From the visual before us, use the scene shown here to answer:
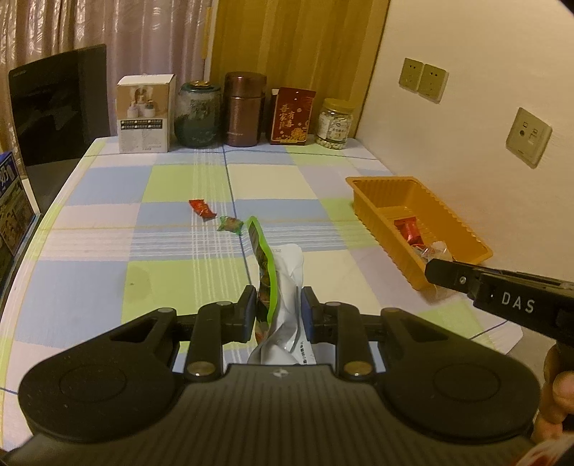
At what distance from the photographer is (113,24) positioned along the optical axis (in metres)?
0.94

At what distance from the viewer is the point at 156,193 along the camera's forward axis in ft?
1.60

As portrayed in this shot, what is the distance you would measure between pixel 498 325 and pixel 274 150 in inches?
26.52

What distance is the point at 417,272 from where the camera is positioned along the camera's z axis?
369 mm

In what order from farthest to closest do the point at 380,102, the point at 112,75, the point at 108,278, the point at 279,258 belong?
1. the point at 112,75
2. the point at 380,102
3. the point at 108,278
4. the point at 279,258

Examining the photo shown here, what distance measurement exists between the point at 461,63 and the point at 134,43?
1523 millimetres

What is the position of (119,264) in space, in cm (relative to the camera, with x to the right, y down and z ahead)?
(-23.5, 5.6, 34.3)

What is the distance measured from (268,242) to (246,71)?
51.4cm

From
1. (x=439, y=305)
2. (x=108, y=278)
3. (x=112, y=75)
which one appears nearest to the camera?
(x=108, y=278)

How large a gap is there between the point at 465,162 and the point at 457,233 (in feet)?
0.54

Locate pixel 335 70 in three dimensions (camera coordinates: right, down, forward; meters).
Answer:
(0.173, -0.480, 0.714)

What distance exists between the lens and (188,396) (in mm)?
49

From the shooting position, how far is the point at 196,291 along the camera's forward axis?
338mm

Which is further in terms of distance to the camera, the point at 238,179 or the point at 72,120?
the point at 72,120

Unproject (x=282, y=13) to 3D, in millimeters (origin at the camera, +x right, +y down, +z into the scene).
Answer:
(10, -581, 563)

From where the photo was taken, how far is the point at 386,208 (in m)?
0.56

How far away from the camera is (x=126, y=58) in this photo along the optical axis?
1.11 m

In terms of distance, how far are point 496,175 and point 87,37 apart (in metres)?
1.88

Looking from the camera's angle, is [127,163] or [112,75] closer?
[127,163]

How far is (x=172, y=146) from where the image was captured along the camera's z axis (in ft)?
2.13

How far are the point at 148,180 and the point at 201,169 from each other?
12.5cm

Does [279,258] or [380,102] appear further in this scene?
[380,102]

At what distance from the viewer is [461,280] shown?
144mm
